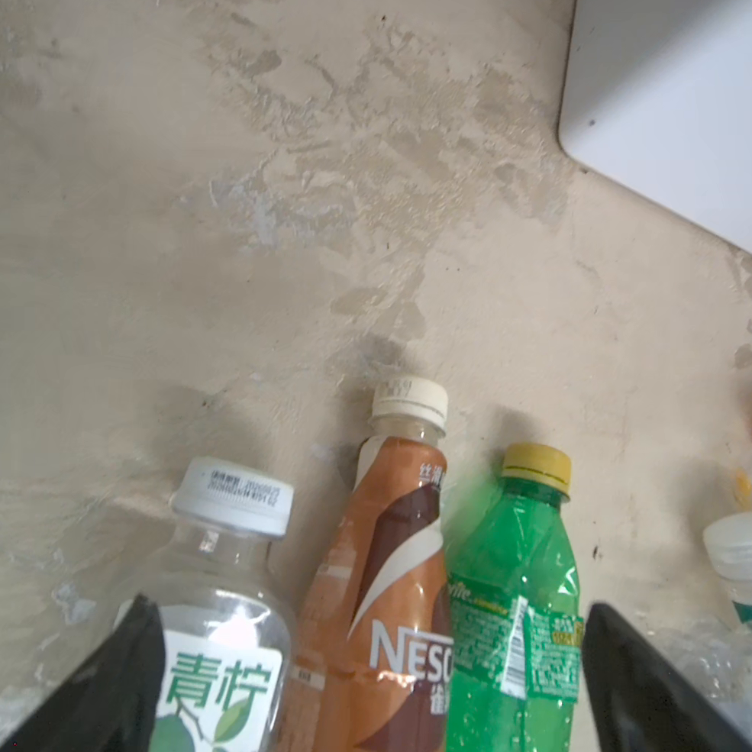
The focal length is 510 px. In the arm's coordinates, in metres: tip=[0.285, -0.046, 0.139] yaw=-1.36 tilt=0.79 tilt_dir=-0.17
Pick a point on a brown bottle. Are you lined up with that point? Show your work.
Brown bottle: at (363, 713)
Going straight down, the gripper lands at: (257, 546)
Error right in the picture ≈ 0.026 m
Error up in the picture ≈ -0.040 m
Picture right, in the arm's axes = (cos(yaw), sin(yaw)) = (cos(-1.36), sin(-1.36)) = (0.209, -0.978)
Picture up, in the arm's axes = (-sin(yaw), cos(yaw)) = (0.978, 0.209)
Move = error right × picture right + error up × picture up = 0.026 × (0.209, -0.978) + (-0.040) × (0.978, 0.209) = (-0.034, -0.034) m
New position = tip + move = (0.285, -0.046) + (-0.034, -0.034) = (0.251, -0.080) m
Length of the move = √((-0.034)² + (-0.034)²) = 0.048 m
Lined up (within 0.02 m)? 0.048 ≥ 0.02, so no
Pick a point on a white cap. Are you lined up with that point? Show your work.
White cap: at (226, 493)
Going straight down, the gripper lands at: (257, 546)
Error right in the picture ≈ -0.018 m
Error up in the picture ≈ 0.021 m
Picture right, in the arm's axes = (cos(yaw), sin(yaw)) = (cos(-1.36), sin(-1.36)) = (0.209, -0.978)
Picture up, in the arm's axes = (-sin(yaw), cos(yaw)) = (0.978, 0.209)
Move = error right × picture right + error up × picture up = -0.018 × (0.209, -0.978) + 0.021 × (0.978, 0.209) = (0.017, 0.022) m
New position = tip + move = (0.285, -0.046) + (0.017, 0.022) = (0.302, -0.024) m
Length of the move = √(0.017² + 0.022²) = 0.028 m
Lined up (within 0.02 m)? 0.028 ≥ 0.02, so no
